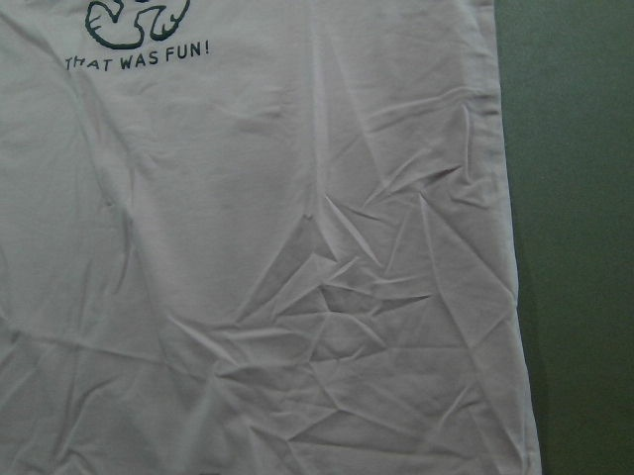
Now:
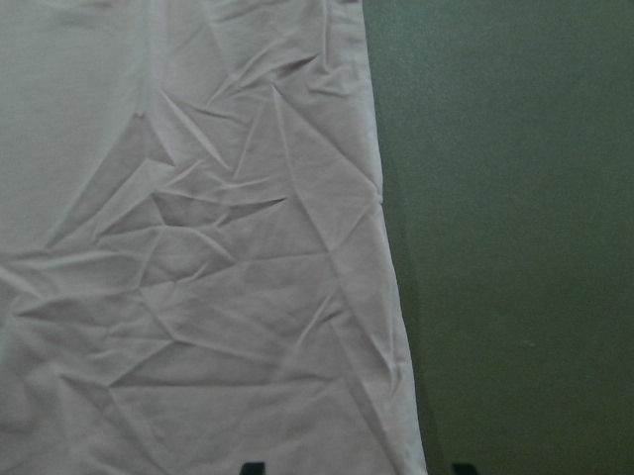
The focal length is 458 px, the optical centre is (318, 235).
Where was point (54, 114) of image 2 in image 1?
[239, 210]
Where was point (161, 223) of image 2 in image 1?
[326, 309]
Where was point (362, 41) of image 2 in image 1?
[501, 153]
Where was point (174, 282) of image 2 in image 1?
[337, 360]
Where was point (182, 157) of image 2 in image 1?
[342, 254]
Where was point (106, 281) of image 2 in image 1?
[283, 354]
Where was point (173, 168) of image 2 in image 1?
[336, 263]
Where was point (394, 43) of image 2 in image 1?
[532, 155]
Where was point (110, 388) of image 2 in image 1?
[288, 442]
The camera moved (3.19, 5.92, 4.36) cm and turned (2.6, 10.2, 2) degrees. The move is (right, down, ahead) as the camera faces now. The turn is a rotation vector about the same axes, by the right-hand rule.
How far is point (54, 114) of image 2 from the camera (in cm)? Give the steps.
Same point in image 1: (239, 210)
Lens distortion: small
Without the rotation = (239, 210) rotated by (-2.6, -10.2, -2) degrees = (151, 235)
Parallax in y = 235 - 114 = 121 px
Pixels from centre = 235 - 235 = 0 px
Depth = (focal length * move down - pixels from centre * move ahead) / parallax = (458 * 5.92 - 0 * 4.36) / 121 = (2711.36 - 0) / 121 = 2711.36 / 121 = 22.4 cm
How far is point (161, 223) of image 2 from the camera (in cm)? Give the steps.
Same point in image 1: (326, 309)
Lens distortion: small
Without the rotation = (326, 309) rotated by (-2.6, -10.2, -2) degrees = (247, 333)
Parallax in y = 333 - 223 = 110 px
Pixels from centre = 333 - 235 = 98 px
Depth = (focal length * move down - pixels from centre * move ahead) / parallax = (458 * 5.92 - 98 * 4.36) / 110 = (2711.36 - 427.28) / 110 = 2284.08 / 110 = 20.8 cm
